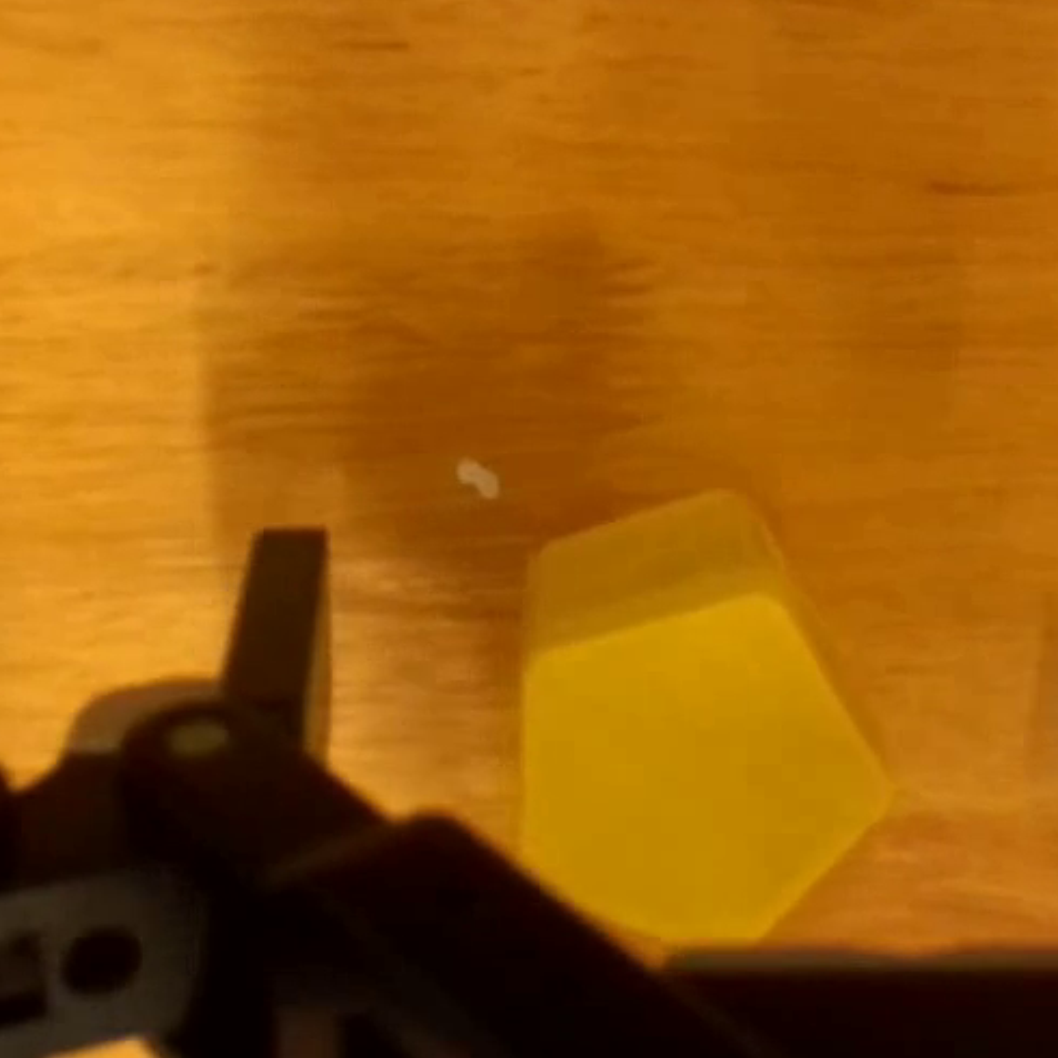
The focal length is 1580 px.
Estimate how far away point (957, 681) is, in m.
0.186
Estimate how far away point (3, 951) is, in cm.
11.0
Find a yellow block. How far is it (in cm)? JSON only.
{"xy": [696, 763], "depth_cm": 14.2}
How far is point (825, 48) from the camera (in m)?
0.172
